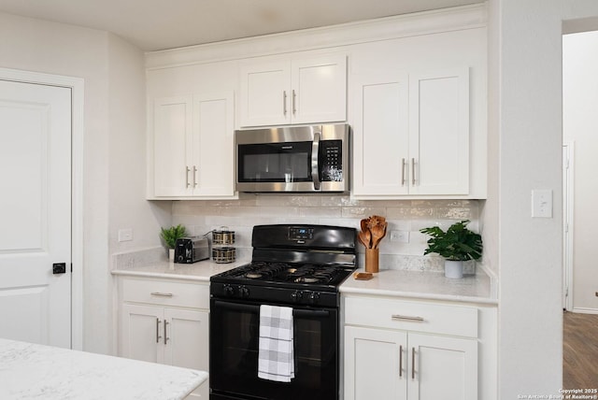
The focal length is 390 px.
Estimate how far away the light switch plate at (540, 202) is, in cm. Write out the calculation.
Opposite edges: (542, 189), (542, 217)
Physical size ~ 13.0 cm
Size in the image = 217 - 189 = 28 px
Depth = focal length * physical size / size in the image = 390 * 13.0 / 28 = 181.1 cm
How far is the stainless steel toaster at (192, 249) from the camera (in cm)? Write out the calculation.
Opposite edges: (174, 249), (210, 249)
Physical size ~ 26.6 cm
Size in the image = 210 - 174 = 36 px
Depth = focal length * physical size / size in the image = 390 * 26.6 / 36 = 288.2 cm
